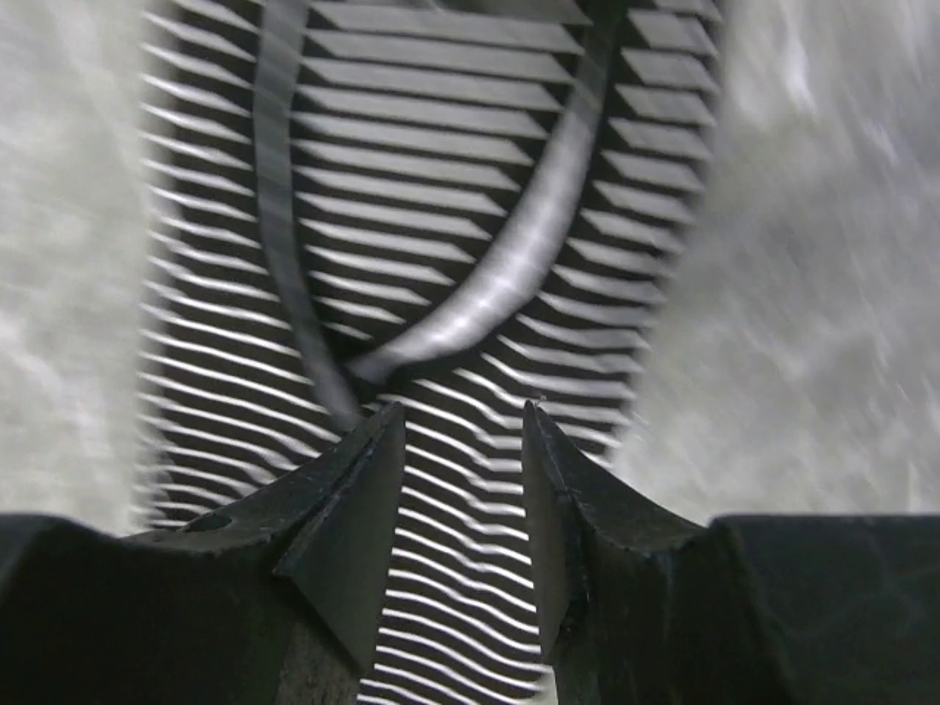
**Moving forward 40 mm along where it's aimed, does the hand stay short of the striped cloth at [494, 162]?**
Yep

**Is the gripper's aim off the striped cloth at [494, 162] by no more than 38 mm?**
Yep

